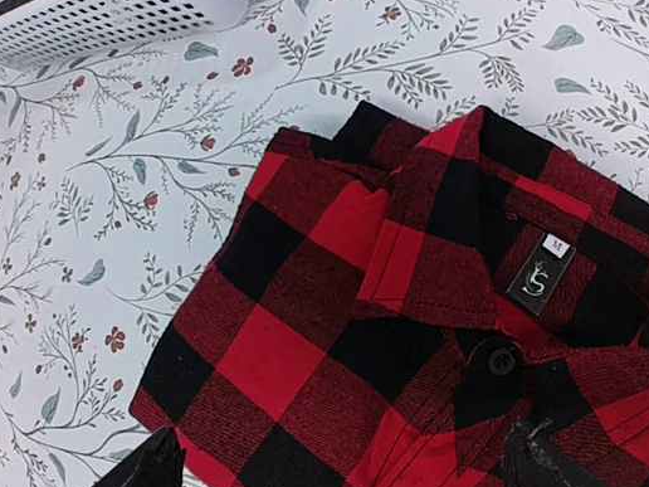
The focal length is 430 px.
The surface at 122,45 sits three hundred four millimetres from the camera.
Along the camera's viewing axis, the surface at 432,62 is two hundred forty-one millimetres out.
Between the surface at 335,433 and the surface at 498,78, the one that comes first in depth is the surface at 335,433.
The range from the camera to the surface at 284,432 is one hundred sixty-nine millimetres.
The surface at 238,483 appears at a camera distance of one hundred seventy-four millimetres.
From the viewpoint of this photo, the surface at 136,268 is two hundred fifty-six millimetres away.
